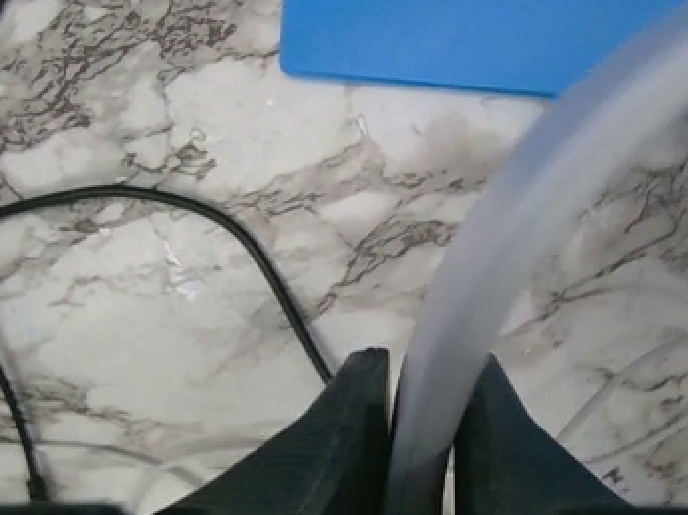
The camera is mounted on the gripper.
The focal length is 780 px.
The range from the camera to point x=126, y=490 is 27.4 centimeters.
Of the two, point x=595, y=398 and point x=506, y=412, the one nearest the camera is point x=506, y=412.
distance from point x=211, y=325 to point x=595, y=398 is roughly 12.6 centimeters
